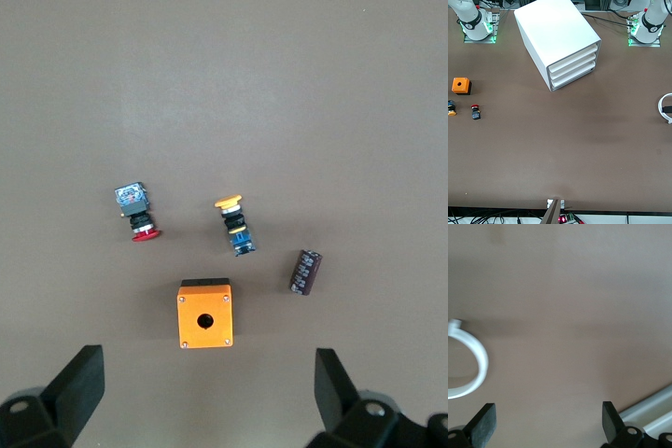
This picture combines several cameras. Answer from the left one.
Please tell me the depth of the orange box near (204, 315) as seen from the camera. In centimeters, please. Tell me briefly.
=> Somewhere near 50.6 cm.
The yellow-capped button near (236, 227) — depth? In centimeters, please. Tell me briefly.
=> Estimated at 49.7 cm.
What's the depth to the red-capped button near (136, 215)? In centimeters, please. Tell me briefly.
=> Approximately 49.8 cm.
Would the dark cylinder near (306, 271) be more than 70 cm from the camera in this shot? (Y/N)
=> N
Tell me: the spot at pixel (138, 103) or the spot at pixel (171, 434), which is nearer the camera? Answer in a sentence.
=> The spot at pixel (138, 103) is the nearer one.
What depth does the camera see the spot at pixel (243, 65) at? In centimeters, please. Tell me briefly.
=> Looks like 48.4 cm.
How long would a straight line from the dark cylinder near (306, 271) to the yellow-capped button near (236, 227) be? In centimeters, please. Tell me briefly.
=> Estimated: 12.1 cm.
How far into the scene is the spot at pixel (107, 137), counting from the camera? In centimeters, please. Tell me briefly.
=> About 49.9 cm from the camera.
